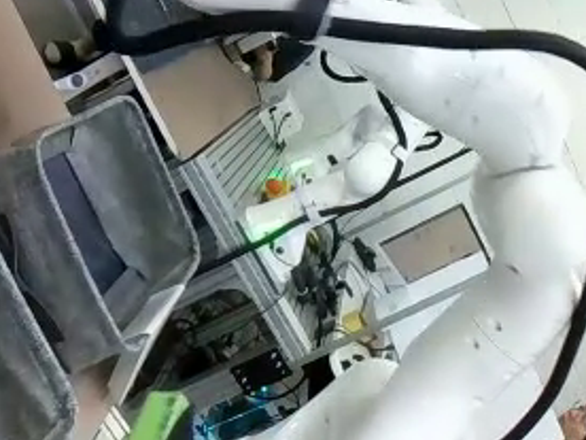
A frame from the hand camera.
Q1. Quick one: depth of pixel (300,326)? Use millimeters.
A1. 2011 millimeters

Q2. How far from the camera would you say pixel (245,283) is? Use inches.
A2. 75.7 inches

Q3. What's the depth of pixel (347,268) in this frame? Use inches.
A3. 102.9 inches

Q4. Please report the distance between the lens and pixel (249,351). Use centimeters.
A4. 213.1 centimeters

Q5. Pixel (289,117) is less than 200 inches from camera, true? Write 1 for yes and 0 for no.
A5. 1

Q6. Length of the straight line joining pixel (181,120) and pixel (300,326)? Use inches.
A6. 24.3 inches

